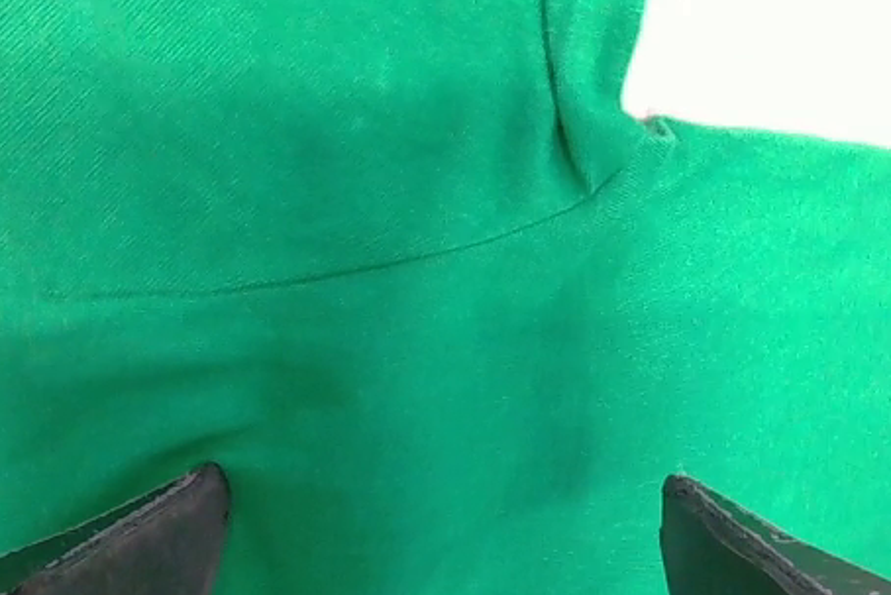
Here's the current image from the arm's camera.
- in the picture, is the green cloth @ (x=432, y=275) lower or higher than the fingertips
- Higher
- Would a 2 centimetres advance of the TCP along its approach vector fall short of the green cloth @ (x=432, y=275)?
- Yes
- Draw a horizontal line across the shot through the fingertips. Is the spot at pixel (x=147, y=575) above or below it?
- Below
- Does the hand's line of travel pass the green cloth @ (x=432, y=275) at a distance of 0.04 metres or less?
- Yes
